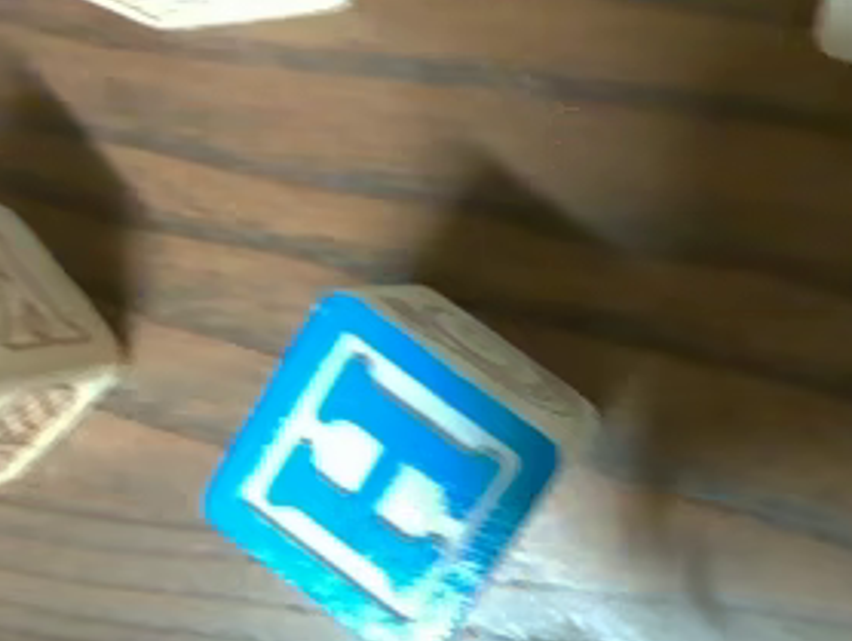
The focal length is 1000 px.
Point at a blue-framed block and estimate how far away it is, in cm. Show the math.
Position in the image: (384, 473)
Edge pixels: (264, 393), (494, 566)
Size in pixels = sqrt((494 - 264)^2 + (566 - 393)^2) = 288 px
Real size ≈ 3.0 cm
Distance = focal length * real size / size in pixels = 1000 * 3.0 / 288 = 10.4 cm
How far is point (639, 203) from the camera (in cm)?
12.3
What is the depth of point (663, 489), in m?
0.13
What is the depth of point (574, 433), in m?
0.11
